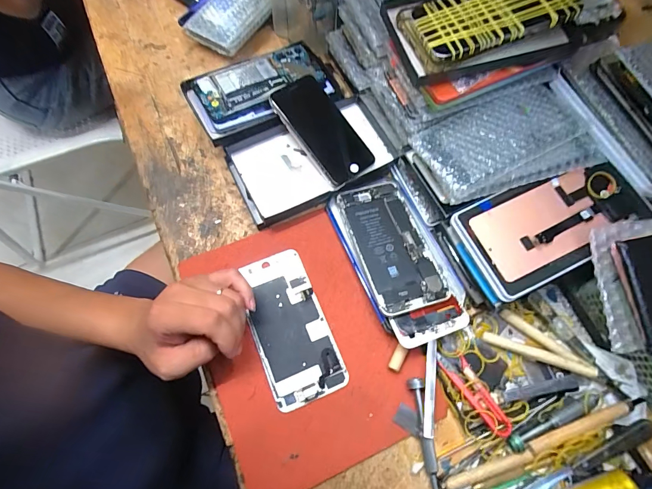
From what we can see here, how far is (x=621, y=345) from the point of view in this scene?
0.304 m

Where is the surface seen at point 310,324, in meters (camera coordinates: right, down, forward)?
(-0.016, 0.083, 0.370)

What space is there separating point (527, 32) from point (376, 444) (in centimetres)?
40.6

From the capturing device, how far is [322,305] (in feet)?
1.256

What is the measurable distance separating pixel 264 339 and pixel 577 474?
0.323 meters

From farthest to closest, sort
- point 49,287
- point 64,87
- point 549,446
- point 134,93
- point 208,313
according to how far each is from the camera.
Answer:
point 64,87, point 134,93, point 49,287, point 549,446, point 208,313

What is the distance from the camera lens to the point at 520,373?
364 mm

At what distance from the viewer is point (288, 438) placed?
1.099 ft

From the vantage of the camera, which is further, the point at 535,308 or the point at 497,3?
the point at 535,308

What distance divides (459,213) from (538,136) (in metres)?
0.111

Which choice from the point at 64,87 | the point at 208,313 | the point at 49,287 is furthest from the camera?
the point at 64,87

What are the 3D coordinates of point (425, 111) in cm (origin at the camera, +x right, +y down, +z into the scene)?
(10.4, -13.9, 37.1)

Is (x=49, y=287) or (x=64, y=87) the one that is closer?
(x=49, y=287)

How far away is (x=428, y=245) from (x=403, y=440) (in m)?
0.197

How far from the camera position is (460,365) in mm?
358

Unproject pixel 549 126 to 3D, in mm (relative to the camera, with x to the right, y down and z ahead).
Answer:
(230, -122, 366)

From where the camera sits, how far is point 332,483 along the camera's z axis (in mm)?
330

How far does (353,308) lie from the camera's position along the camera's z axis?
381 millimetres

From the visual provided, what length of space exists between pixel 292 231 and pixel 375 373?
0.584ft

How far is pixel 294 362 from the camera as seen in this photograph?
356 millimetres

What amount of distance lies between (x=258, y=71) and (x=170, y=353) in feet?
1.093

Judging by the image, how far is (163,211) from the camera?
415 millimetres
